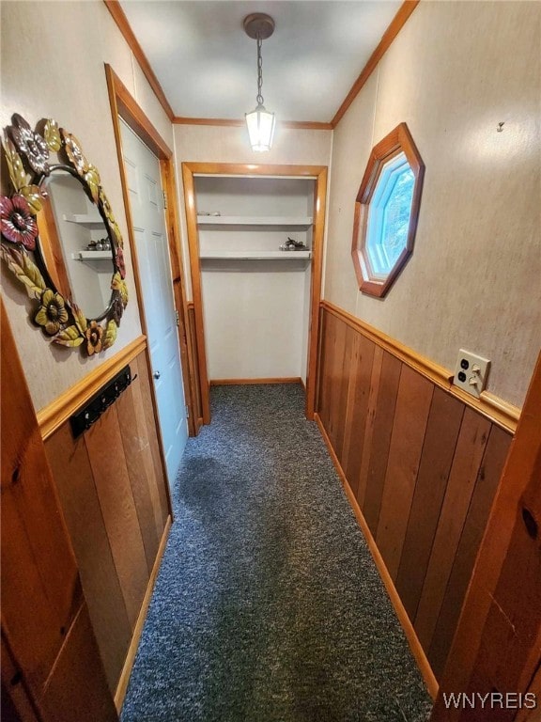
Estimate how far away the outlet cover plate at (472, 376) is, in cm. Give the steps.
Opposite edges: (475, 354), (466, 392)
Real size ≈ 11.4 cm
Size in pixels = sqrt((475 - 466)^2 + (392 - 354)^2) = 39 px
Focal length ≈ 290 px
Distance from the camera = focal length * real size / size in pixels = 290 * 11.4 / 39 = 84.8 cm
